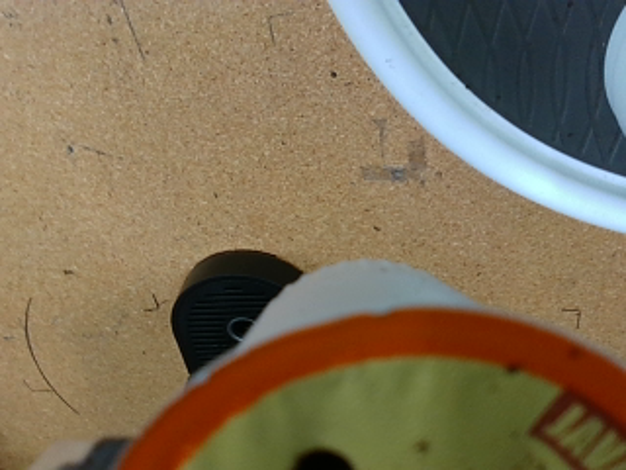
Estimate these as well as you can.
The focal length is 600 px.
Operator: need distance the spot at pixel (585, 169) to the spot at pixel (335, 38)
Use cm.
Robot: 20.6
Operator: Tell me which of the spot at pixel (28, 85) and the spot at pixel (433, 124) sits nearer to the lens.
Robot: spot at pixel (433, 124)
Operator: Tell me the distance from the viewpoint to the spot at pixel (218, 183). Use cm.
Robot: 42.9
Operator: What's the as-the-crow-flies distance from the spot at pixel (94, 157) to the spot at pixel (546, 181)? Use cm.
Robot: 33.3
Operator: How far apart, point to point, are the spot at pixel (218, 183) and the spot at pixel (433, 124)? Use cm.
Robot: 27.0
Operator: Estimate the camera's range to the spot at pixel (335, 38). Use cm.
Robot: 35.9
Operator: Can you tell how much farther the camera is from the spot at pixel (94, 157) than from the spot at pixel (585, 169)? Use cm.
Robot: 23.2
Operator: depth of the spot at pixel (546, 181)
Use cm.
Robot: 19.2
